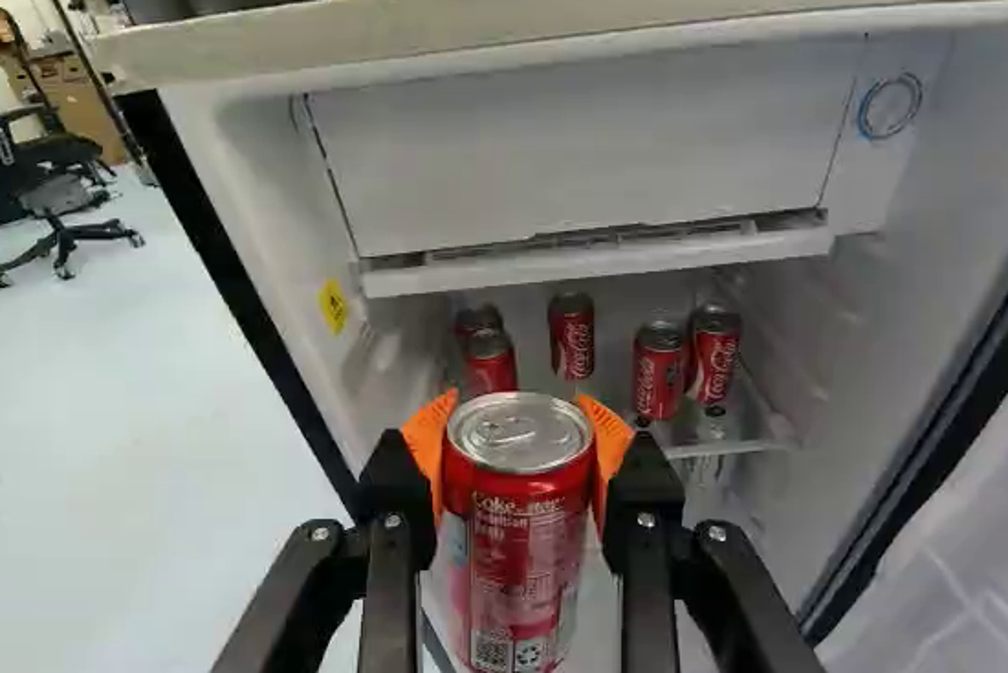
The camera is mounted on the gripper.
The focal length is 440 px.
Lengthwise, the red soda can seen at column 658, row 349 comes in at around 115 mm.
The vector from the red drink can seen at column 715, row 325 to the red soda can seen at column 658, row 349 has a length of 64 mm.
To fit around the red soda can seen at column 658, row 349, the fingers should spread 53 mm.
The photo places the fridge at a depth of 288 mm.
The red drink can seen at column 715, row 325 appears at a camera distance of 465 mm.
